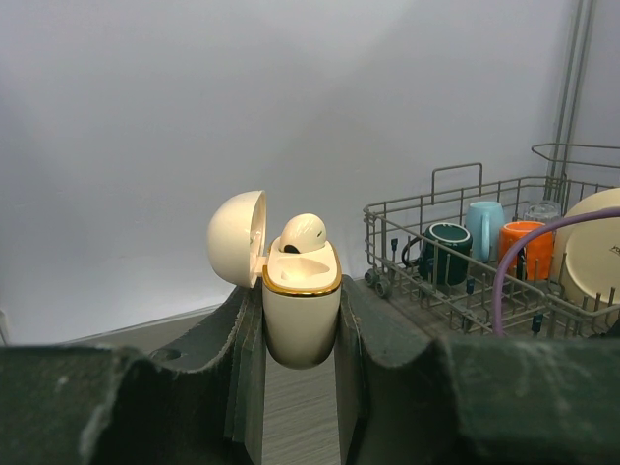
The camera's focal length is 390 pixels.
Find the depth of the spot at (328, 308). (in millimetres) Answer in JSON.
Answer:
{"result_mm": 104}
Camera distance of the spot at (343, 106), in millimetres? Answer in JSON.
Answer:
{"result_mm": 716}
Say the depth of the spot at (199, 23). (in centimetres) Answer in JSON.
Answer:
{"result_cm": 60.4}
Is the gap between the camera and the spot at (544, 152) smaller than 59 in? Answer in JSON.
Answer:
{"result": true}
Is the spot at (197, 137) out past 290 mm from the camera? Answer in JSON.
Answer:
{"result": true}
